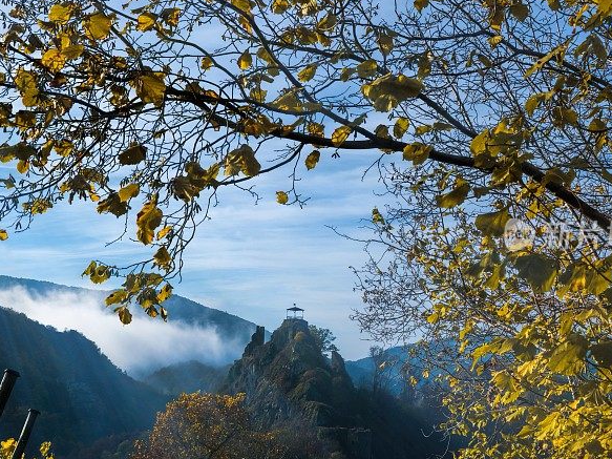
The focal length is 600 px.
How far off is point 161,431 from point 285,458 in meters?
12.3

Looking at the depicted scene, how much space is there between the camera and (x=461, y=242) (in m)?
3.42

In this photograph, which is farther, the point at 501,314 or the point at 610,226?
the point at 501,314

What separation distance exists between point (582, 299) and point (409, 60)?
203cm

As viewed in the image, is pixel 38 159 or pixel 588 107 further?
pixel 588 107

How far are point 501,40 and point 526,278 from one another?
2354 millimetres

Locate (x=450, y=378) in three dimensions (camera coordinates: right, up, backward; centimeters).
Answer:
(175, -180, -719)

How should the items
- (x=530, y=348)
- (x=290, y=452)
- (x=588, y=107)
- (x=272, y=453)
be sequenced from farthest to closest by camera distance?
(x=290, y=452) > (x=272, y=453) > (x=588, y=107) > (x=530, y=348)

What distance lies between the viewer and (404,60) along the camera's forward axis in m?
3.86

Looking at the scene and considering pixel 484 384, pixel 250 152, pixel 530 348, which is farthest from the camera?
pixel 484 384

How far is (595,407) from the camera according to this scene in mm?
3323

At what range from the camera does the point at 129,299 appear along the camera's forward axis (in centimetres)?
299

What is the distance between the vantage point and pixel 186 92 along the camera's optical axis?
99.9 inches

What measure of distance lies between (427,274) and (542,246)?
288cm

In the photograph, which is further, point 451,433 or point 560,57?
point 451,433

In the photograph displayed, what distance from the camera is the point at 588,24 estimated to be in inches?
95.4

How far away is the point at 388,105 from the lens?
2323 mm

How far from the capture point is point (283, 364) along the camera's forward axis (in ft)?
243

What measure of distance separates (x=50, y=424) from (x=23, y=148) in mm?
86930

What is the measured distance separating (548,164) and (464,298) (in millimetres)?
2229

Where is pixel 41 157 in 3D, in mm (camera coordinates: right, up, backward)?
(-1231, 337, -2817)

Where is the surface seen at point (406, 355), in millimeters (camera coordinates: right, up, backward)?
(1371, -1713, -8109)

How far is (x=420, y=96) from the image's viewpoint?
11.2 feet
